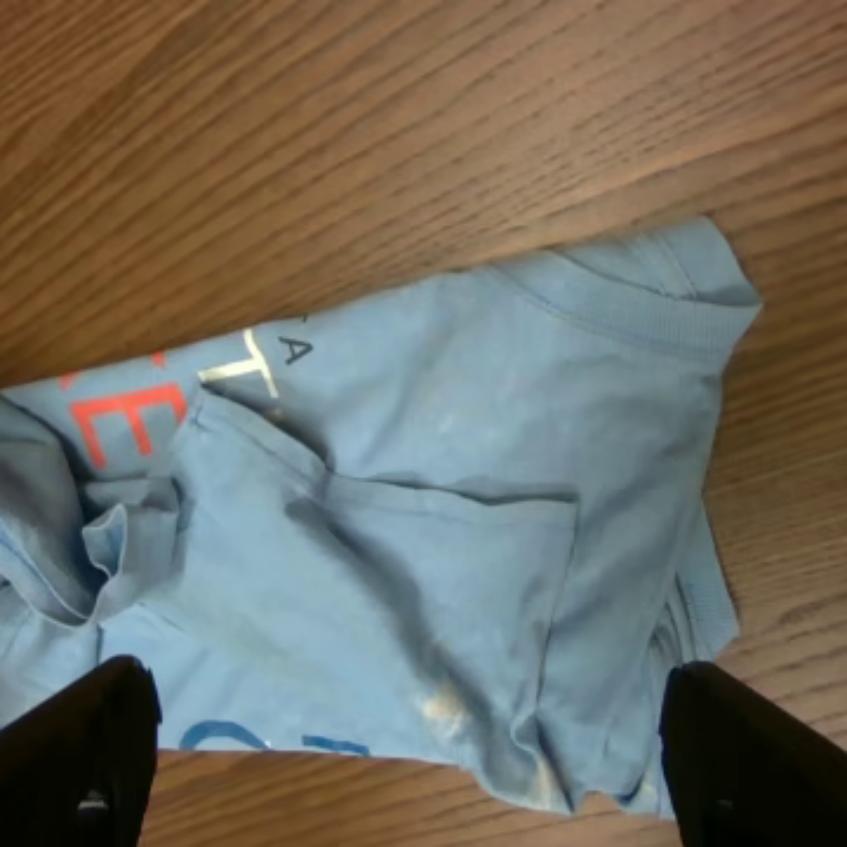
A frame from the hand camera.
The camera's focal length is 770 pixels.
Q1. What's the distance between the gripper's fingertips and the pale-blue cloth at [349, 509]? [mm]
A1. about 206 mm

